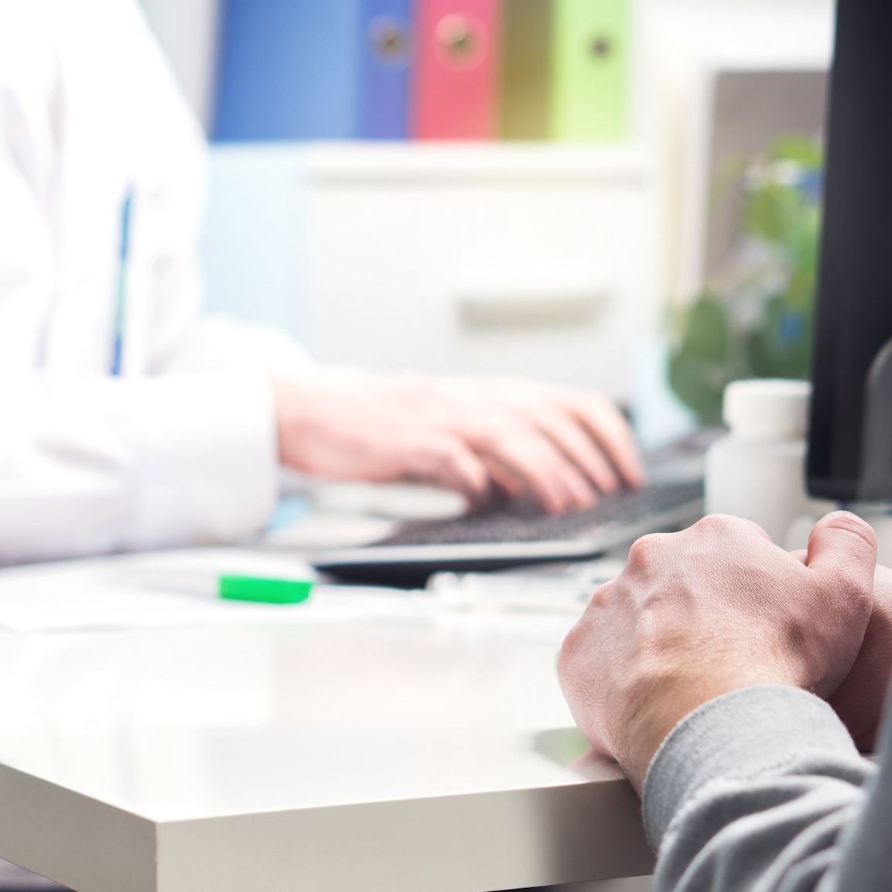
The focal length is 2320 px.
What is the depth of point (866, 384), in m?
1.161
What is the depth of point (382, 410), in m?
1.458
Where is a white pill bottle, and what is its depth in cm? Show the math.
Pixel: (764, 459)
Edges: (758, 379), (774, 541)
Size in pixels = √((774 - 758)² + (541 - 379)²) = 163 px
Actual size ≈ 8.5 cm
Distance from the camera = focal length · actual size / size in pixels = 2320 · 8.5 / 163 = 121.0 cm
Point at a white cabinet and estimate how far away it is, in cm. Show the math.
Pixel: (444, 255)
Edges: (210, 230), (657, 278)
Size in pixels = √((657 - 210)² + (278 - 230)²) = 450 px
Actual size ≈ 46.7 cm
Distance from the camera = focal length · actual size / size in pixels = 2320 · 46.7 / 450 = 240.8 cm
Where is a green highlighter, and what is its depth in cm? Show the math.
Pixel: (264, 589)
Edges: (217, 586), (312, 589)
Size in pixels = √((312 - 217)² + (589 - 586)²) = 95 px
Actual size ≈ 4.9 cm
Distance from the camera = focal length · actual size / size in pixels = 2320 · 4.9 / 95 = 119.7 cm
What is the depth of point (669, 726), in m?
0.895
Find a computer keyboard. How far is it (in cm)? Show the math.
Pixel: (551, 523)
Edges: (381, 542), (701, 498)
Size in pixels = √((701 - 381)² + (542 - 498)²) = 323 px
Actual size ≈ 18.8 cm
Distance from the camera = focal length · actual size / size in pixels = 2320 · 18.8 / 323 = 135.0 cm
